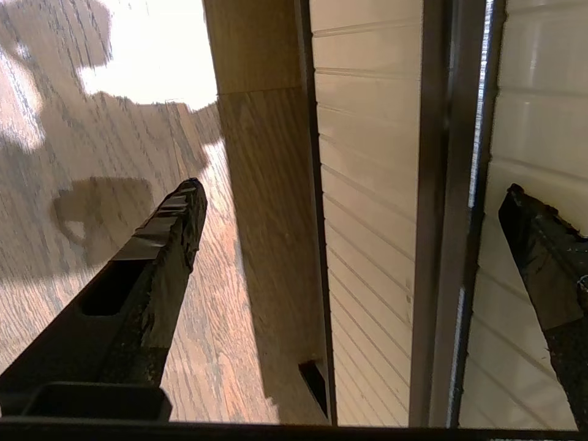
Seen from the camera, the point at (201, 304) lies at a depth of 16.9 inches.
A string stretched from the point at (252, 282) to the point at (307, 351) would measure 5.1 inches.
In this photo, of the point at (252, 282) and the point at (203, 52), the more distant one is the point at (252, 282).
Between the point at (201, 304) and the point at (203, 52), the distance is 9.7 inches.
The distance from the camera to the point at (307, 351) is 19.7 inches.
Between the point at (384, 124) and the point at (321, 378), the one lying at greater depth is the point at (321, 378).
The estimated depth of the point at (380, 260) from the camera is 9.0 inches.
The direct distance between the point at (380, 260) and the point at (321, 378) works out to 12.2 inches.
